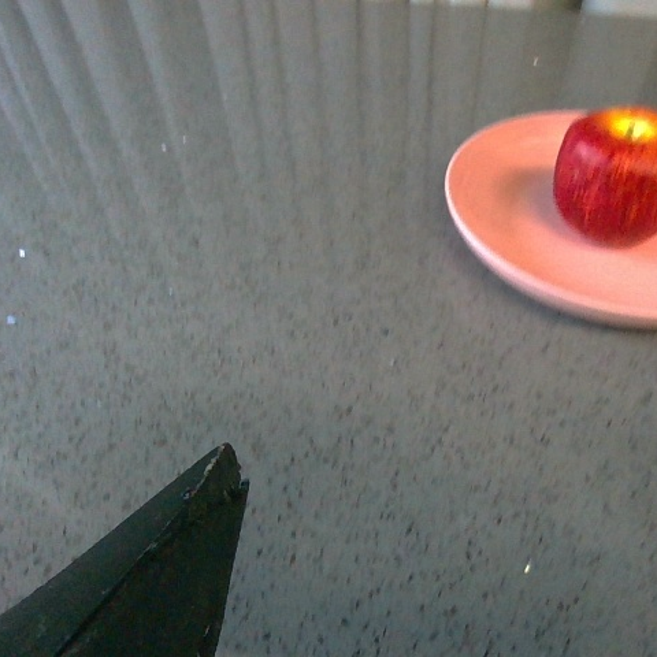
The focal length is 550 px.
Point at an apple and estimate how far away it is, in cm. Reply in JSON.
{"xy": [622, 170], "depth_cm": 26.9}
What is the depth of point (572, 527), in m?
0.207
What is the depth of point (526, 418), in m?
0.239
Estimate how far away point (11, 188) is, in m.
0.351
